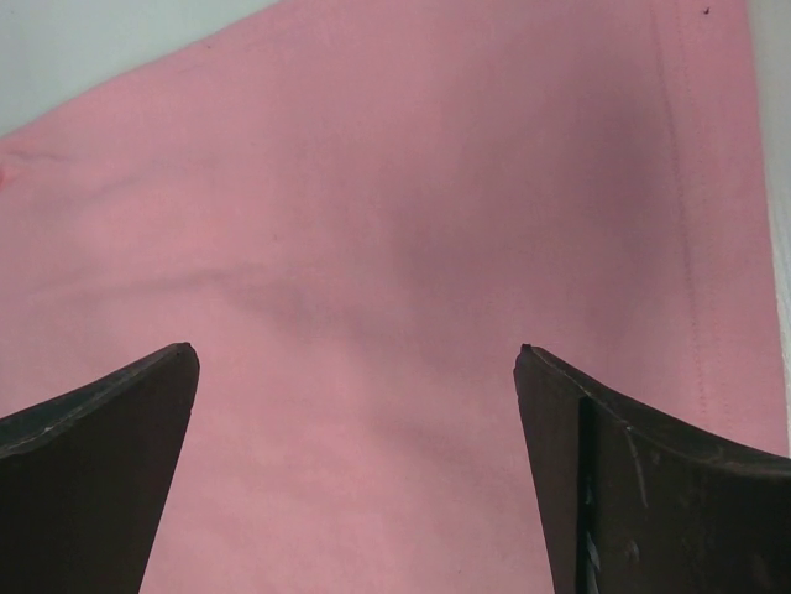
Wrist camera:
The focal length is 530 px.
* **the pink cloth at (396, 186) left-right relation to gripper:** right
* **fingertips to the pink cloth at (396, 186) along approach axis (centimeters):** 8.7
